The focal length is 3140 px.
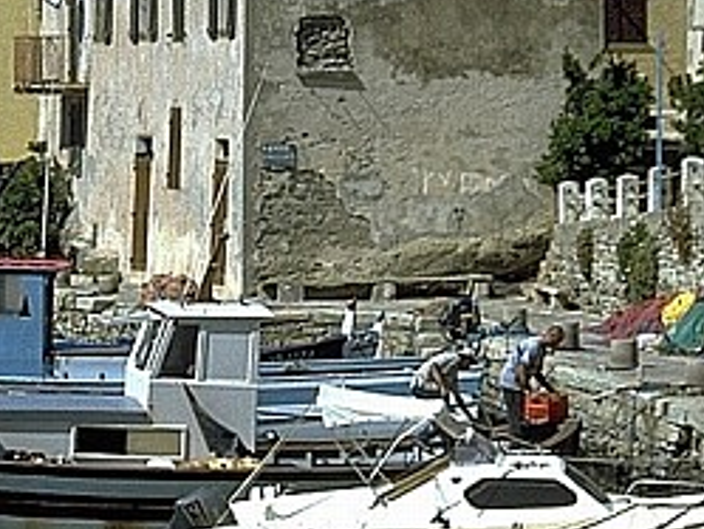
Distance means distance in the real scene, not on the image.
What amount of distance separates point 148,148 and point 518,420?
18894 mm

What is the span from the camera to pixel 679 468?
29165mm

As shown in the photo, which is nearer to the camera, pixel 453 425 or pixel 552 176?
pixel 453 425

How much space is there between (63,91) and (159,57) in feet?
17.4

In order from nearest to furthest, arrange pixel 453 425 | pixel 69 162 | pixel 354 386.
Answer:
pixel 453 425, pixel 354 386, pixel 69 162

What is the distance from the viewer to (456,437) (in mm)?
28170

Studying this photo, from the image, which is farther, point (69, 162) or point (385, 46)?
point (69, 162)

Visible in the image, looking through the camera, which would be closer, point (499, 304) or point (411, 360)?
point (411, 360)

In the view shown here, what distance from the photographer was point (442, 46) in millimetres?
43976

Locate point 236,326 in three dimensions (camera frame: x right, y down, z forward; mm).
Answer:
(-1140, 612, 30903)

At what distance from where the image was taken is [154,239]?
48.3m

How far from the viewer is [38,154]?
56705 millimetres

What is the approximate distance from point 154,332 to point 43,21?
28.7 metres

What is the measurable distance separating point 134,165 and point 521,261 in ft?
25.4

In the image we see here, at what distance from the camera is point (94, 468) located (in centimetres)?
2891

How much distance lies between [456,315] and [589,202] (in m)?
4.79

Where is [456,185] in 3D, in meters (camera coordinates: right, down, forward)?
(1.47, -1.11, 44.23)

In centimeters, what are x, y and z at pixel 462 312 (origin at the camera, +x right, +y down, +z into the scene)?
(135, 59, 3846)

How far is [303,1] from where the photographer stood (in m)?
43.5

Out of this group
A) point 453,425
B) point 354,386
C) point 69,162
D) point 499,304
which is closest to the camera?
point 453,425

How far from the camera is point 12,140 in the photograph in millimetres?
62541

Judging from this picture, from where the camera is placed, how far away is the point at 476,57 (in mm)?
44232

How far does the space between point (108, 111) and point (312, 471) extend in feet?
76.8
